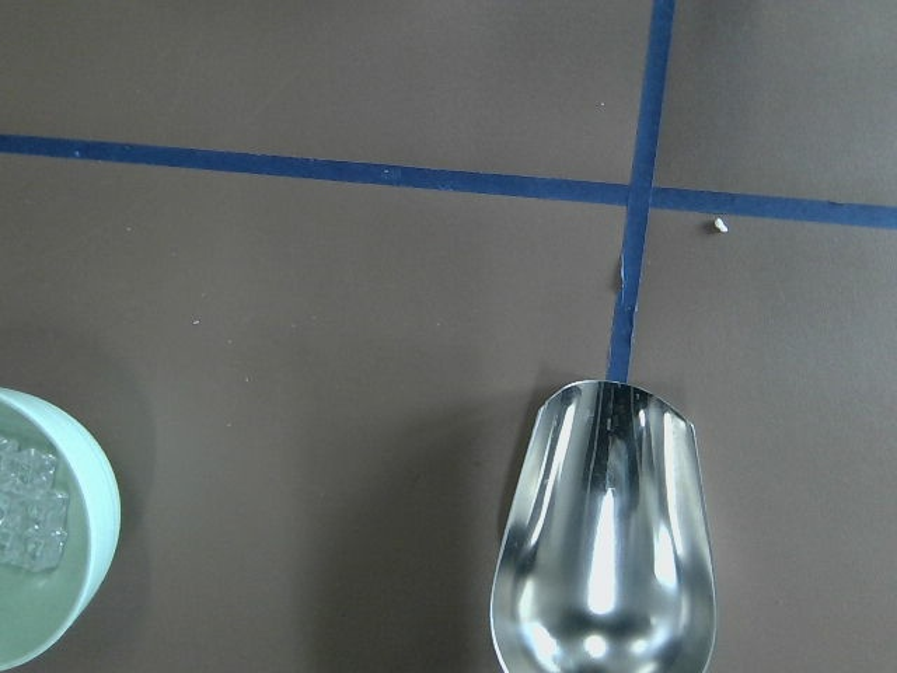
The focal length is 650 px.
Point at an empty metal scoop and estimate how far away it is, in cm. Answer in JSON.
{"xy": [606, 541], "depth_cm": 29.5}
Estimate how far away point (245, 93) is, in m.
0.33
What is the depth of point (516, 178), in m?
0.31
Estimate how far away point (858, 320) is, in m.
0.30
